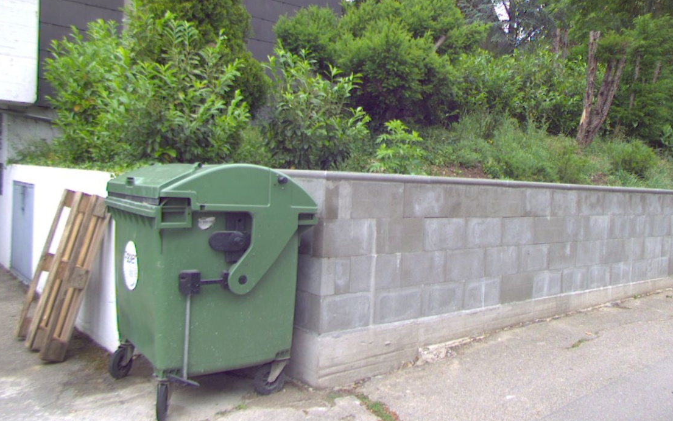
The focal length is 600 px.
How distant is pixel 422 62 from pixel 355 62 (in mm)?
802

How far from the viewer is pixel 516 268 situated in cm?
538

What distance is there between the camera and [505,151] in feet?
24.9

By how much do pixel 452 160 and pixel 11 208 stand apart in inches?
221

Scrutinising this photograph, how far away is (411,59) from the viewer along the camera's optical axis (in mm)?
6751

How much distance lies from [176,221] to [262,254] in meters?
0.55

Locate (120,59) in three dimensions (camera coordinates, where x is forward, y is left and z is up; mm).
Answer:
(5132, 1792, 1214)

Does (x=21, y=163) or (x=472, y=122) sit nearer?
(x=21, y=163)

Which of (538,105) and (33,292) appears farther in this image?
(538,105)

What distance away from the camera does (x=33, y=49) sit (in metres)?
7.89

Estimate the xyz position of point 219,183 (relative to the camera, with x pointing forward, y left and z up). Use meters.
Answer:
(3.48, 0.66, 0.15)

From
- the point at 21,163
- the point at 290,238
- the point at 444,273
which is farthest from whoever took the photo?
the point at 21,163

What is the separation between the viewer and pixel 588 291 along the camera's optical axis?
6.18 metres

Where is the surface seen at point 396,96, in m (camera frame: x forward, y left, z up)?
(7.12, -0.73, 1.30)

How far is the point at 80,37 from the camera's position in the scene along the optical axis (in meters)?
7.76

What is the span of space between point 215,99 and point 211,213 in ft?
7.43

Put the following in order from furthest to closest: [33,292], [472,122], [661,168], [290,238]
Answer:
[661,168] → [472,122] → [33,292] → [290,238]

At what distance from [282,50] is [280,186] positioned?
2.61m

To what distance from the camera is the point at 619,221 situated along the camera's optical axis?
6523mm

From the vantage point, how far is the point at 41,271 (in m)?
5.07

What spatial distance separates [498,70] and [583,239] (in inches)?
239

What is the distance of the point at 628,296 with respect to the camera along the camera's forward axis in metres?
6.69
